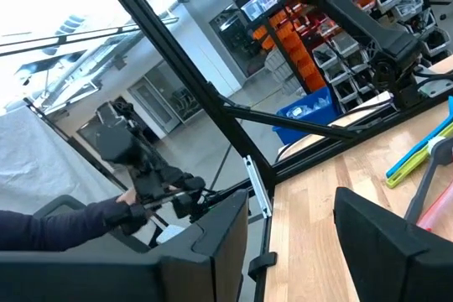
camera to the brushes at (443, 159) distance pls
No need to be exact.
about 16 in
How much lateral travel brings the tool tip in line with the brushes at (443, 159)? No need to be exact.
10 in to the right
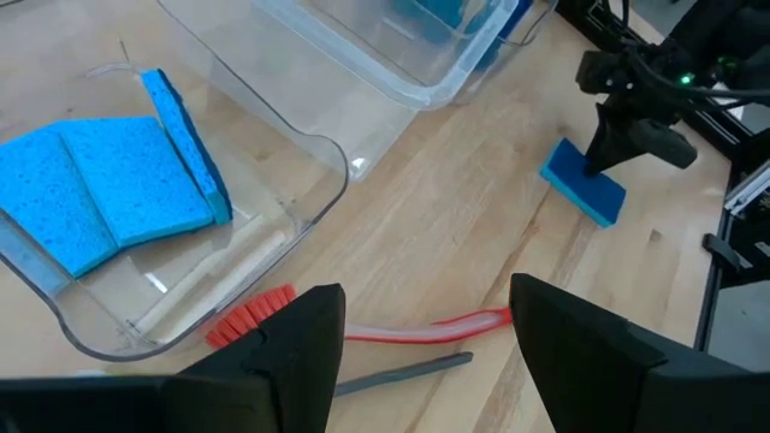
camera to the sponges distance pls
No need to be exact.
about 10 in
How much lateral travel brings the tool tip in line with the lone sponge? No need to be exact.
9 in to the right
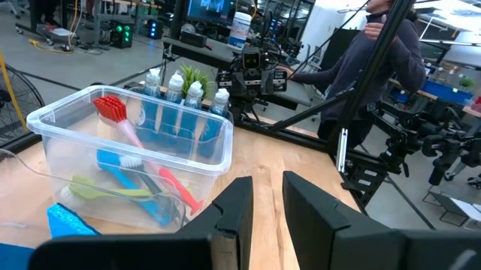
camera to the brushes at (124, 176) distance pls
No need to be exact.
about 13 in
How much lateral travel brings the tool tip in line with the brushes at (124, 176)? No need to be exact.
7 in to the left
